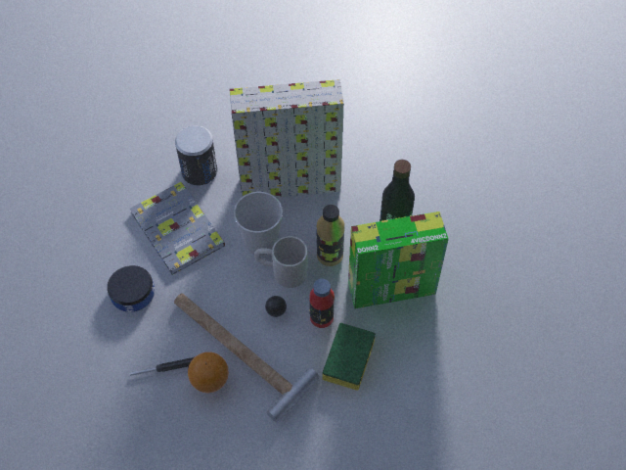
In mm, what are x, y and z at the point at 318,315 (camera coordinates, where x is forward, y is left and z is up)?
(1669, -10, -146)

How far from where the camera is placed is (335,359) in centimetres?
164.2

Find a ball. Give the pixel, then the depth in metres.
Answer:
(276, 305), 1.692 metres

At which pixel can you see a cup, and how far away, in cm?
(258, 218), 179.8 cm

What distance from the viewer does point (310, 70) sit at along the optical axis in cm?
204.1

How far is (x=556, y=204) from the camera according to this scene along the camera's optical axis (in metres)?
1.852

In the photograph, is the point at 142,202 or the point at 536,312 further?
the point at 142,202

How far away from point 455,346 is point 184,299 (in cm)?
50.7

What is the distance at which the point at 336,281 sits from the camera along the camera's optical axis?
1.762 metres

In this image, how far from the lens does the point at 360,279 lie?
163.6 cm

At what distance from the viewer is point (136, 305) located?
170.7cm

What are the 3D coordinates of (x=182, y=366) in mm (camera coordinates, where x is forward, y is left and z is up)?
(1661, 235, -237)

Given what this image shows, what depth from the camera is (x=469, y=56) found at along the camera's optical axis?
206.2 cm

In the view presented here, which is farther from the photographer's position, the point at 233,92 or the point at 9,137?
the point at 9,137

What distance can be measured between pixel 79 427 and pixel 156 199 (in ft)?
1.570

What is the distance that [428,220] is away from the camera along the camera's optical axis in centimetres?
159.4

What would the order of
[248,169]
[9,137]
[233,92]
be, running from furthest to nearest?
[9,137] > [248,169] > [233,92]

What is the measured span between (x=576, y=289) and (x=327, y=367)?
50.6cm

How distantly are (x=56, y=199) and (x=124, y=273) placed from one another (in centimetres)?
25.6
